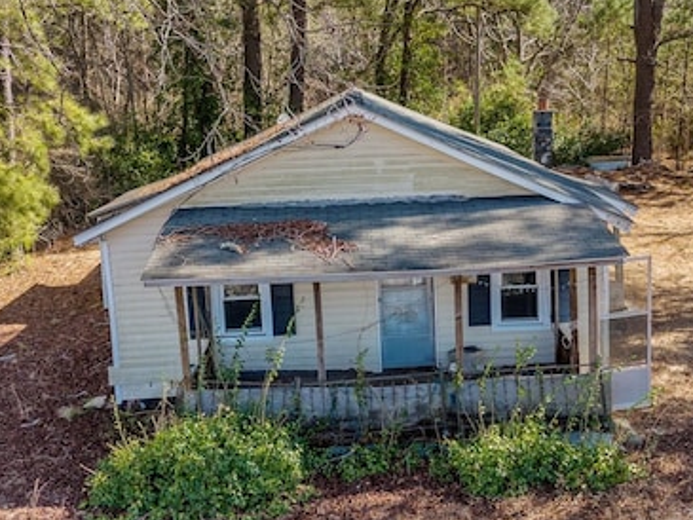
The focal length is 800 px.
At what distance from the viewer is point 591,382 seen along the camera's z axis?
919 cm

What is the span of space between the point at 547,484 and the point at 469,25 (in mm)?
23009

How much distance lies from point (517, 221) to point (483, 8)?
52.4ft

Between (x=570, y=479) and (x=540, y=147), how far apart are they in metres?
13.9

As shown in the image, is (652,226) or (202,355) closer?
(202,355)

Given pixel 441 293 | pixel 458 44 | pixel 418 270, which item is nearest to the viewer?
pixel 418 270

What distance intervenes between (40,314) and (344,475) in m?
8.88

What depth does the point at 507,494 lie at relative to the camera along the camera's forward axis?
841cm

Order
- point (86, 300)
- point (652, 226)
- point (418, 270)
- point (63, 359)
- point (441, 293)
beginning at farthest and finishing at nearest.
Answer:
1. point (652, 226)
2. point (86, 300)
3. point (63, 359)
4. point (441, 293)
5. point (418, 270)

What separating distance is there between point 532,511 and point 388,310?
3.54m

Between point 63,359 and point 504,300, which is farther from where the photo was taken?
point 63,359

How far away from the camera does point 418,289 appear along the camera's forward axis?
1076 centimetres

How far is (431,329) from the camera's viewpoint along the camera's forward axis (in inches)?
428

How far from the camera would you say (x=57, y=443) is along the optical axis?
1009cm

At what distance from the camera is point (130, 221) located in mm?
10734

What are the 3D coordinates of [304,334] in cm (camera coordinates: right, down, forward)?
(-57, 102, 1092)

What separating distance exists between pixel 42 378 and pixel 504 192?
24.1ft

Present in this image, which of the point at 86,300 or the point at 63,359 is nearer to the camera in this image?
the point at 63,359

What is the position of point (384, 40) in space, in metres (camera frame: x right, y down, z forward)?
(1.18, -6.79, 24.61)

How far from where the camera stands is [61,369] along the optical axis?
12.5 meters

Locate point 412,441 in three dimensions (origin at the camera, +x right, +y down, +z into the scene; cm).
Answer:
(78, 211, 937)

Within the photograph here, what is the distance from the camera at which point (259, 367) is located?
35.9ft

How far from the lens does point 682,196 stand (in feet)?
76.2
